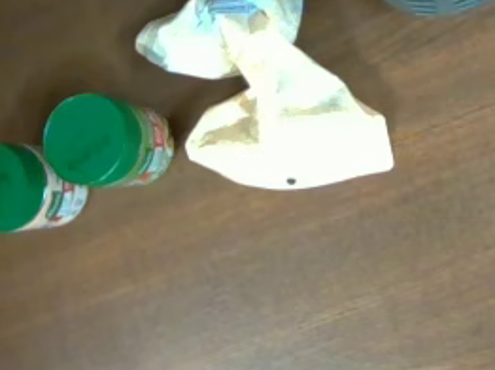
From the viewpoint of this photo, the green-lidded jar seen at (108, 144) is 430 mm away.
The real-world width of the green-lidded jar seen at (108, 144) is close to 63 mm.
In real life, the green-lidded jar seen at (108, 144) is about 92 mm long.
